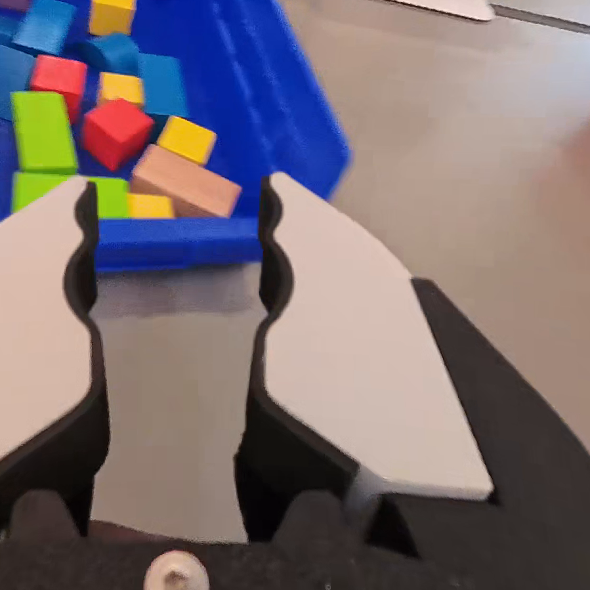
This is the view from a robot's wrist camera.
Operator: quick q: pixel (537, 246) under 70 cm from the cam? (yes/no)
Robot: Yes
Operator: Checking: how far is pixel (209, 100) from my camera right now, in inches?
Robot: 14.6 in
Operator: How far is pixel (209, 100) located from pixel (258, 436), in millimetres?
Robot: 341 mm
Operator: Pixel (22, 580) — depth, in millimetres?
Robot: 49 mm
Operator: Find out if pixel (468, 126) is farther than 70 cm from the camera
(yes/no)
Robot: No
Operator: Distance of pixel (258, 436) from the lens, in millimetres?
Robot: 78 mm
